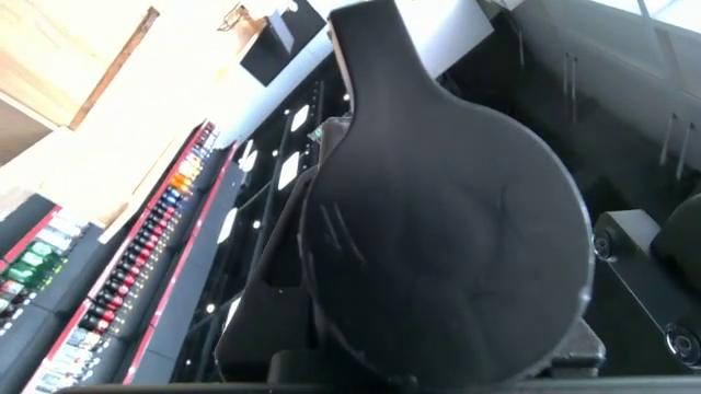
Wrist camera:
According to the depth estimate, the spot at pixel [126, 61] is 63.4 cm from the camera.
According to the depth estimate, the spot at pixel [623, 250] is 21.6 cm from the camera.
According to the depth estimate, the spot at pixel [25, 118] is 66.7 cm from the camera.
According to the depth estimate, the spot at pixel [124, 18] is 59.8 cm from the camera.
